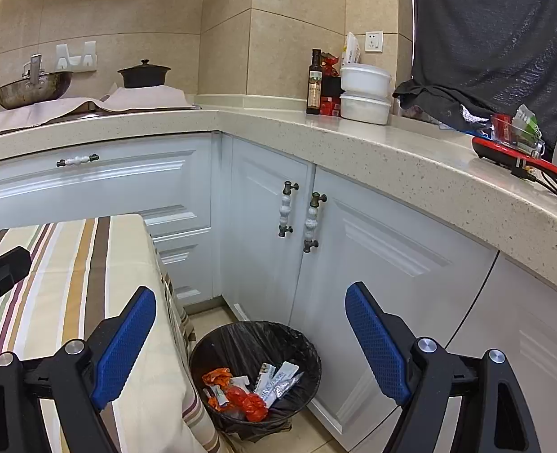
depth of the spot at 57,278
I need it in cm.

Depth: 33 centimetres.

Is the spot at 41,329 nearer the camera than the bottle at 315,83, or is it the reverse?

I'd say the spot at 41,329.

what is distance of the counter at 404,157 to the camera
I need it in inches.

12 inches, roughly.

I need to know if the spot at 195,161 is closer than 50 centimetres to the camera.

No.

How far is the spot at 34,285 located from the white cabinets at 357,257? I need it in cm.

53 centimetres or so.

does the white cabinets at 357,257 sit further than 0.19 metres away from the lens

Yes.

